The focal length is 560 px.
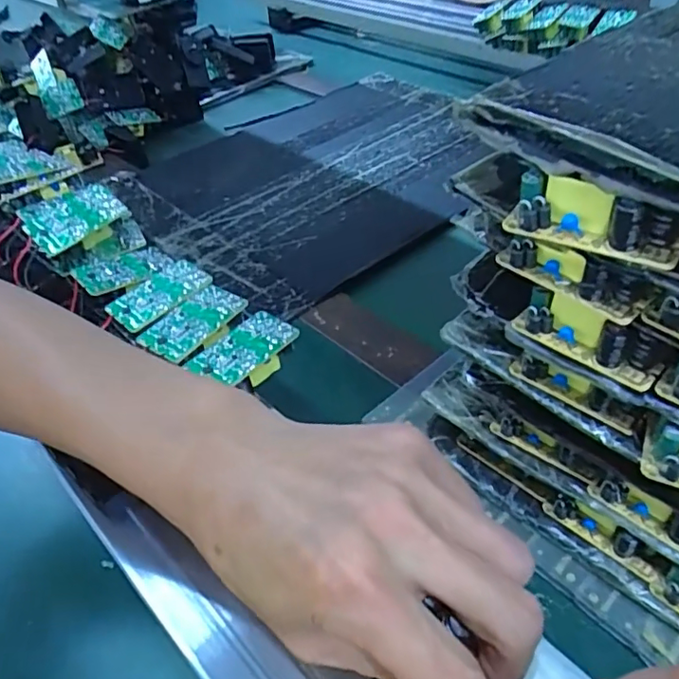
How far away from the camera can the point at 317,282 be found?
50.3 cm

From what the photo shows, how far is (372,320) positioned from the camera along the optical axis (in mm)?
467

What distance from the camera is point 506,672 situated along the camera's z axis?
18.6cm

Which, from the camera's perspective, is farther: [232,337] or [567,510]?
[232,337]

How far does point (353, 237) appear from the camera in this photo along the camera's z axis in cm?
55.0

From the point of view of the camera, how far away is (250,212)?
1.967 feet

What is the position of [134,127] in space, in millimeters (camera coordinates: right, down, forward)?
(-270, -279, 748)

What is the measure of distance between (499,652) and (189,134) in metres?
0.769

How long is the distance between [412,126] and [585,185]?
569 mm

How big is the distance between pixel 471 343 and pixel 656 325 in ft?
0.329

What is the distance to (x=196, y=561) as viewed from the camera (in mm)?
277

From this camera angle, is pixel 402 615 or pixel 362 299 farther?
pixel 362 299

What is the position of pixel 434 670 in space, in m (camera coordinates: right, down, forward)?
(0.028, 0.097, 0.163)

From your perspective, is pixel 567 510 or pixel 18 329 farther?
pixel 567 510

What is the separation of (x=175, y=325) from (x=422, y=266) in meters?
0.249

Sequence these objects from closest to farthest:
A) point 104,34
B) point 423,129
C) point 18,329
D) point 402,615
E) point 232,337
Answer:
point 402,615, point 18,329, point 232,337, point 423,129, point 104,34

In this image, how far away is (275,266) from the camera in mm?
522

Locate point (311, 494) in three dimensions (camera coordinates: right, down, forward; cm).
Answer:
(-0.9, 5.3, 19.0)

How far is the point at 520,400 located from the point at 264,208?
391 millimetres

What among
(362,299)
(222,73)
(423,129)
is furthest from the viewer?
(222,73)

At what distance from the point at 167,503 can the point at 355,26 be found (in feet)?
3.211

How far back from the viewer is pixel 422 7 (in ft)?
2.867

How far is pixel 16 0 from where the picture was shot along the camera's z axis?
1.493m
